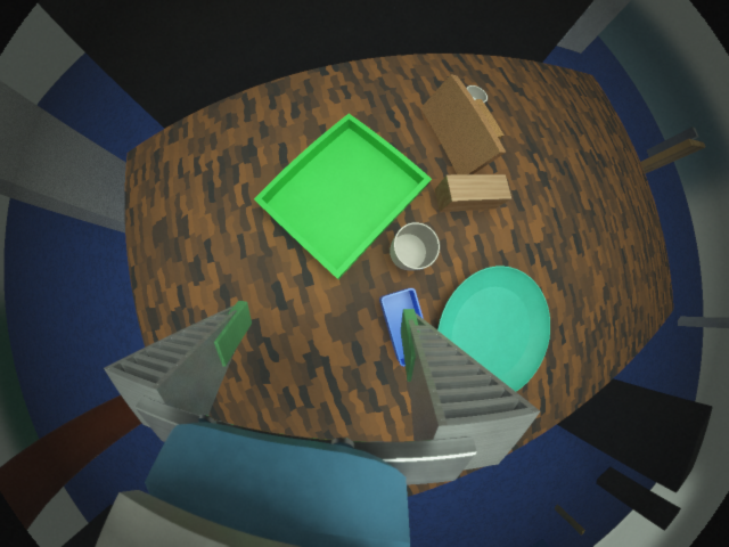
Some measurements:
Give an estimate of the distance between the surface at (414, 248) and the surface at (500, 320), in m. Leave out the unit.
0.16
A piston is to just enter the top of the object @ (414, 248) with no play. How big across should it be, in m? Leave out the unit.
0.05
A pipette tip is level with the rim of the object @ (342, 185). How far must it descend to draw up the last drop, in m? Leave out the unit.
0.02
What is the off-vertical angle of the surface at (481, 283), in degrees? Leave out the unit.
59
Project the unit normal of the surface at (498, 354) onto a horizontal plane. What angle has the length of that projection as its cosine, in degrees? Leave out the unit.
90
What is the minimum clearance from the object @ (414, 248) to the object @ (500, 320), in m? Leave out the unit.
0.05
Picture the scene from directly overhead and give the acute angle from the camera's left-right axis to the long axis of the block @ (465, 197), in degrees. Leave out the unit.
8
